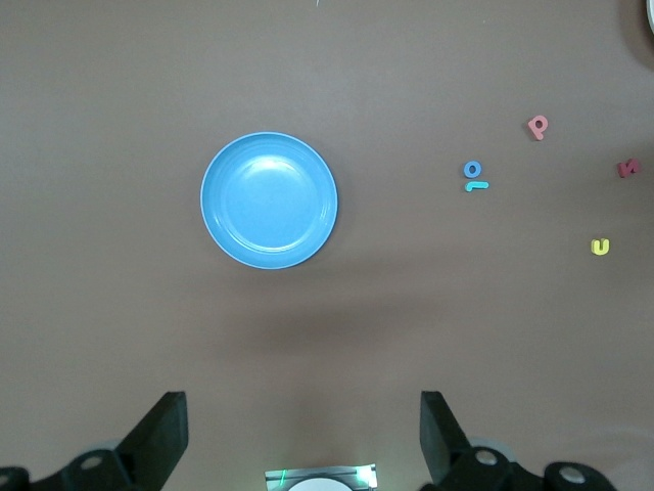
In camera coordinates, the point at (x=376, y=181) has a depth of 59cm.
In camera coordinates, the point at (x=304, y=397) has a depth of 66cm.
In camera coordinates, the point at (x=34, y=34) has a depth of 55cm.
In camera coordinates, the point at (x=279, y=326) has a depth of 63cm.
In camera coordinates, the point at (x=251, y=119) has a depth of 57cm.
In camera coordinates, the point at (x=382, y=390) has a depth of 66cm.
